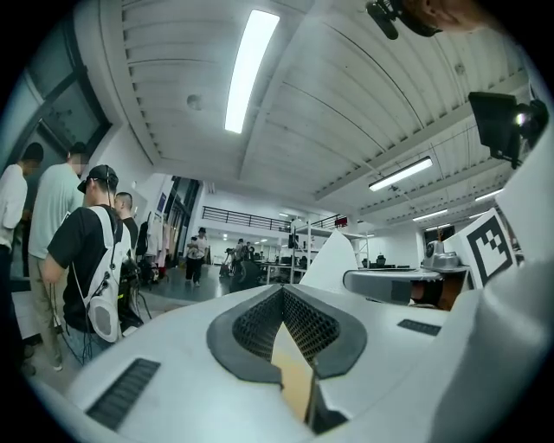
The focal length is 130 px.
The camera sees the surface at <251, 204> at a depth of 5.19 m.
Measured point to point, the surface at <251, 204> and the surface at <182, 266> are 3.91 m apart.
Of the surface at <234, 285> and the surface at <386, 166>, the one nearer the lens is the surface at <234, 285>.
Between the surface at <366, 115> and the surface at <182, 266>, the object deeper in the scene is the surface at <182, 266>.
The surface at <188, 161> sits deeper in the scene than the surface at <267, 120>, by 0.72 m.
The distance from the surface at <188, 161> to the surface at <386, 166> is 3.71 m.
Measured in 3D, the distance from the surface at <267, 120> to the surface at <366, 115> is 1.23 m.
